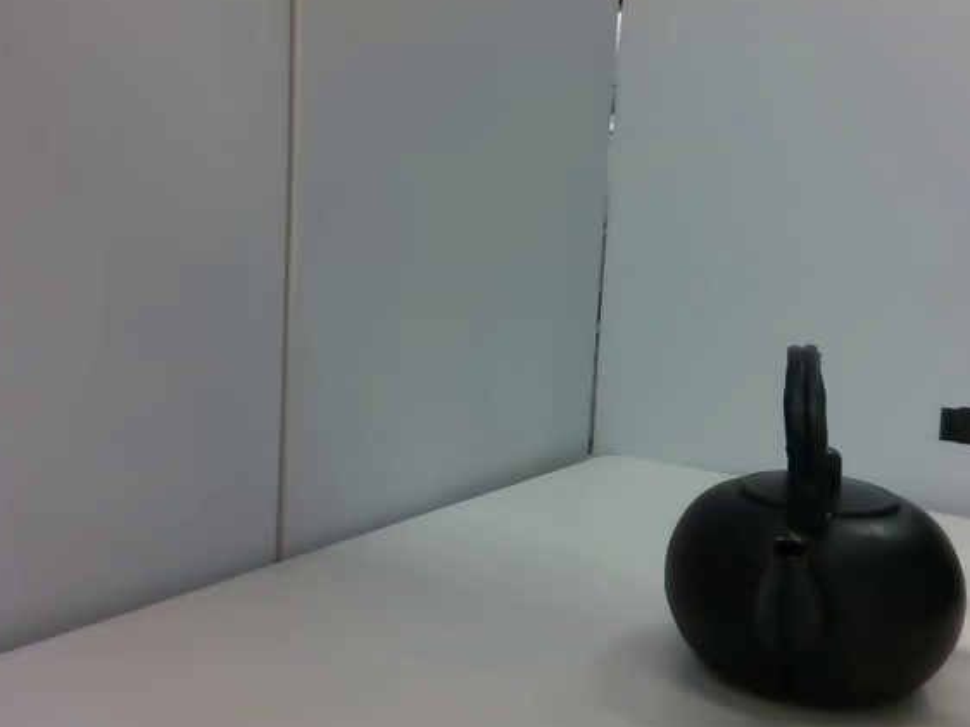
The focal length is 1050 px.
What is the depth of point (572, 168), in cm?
88.8
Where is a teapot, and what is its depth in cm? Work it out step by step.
Pixel: (817, 596)
Endpoints: (682, 637), (891, 492)
Size in pixels = √((891 − 682)² + (637 − 492)²) = 254 px
True size ≈ 11.4 cm
Distance from the camera = focal length × true size ÷ size in pixels = 1050 × 11.4 ÷ 254 = 47.1 cm
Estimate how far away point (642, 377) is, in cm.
95.4
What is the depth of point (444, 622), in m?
0.547
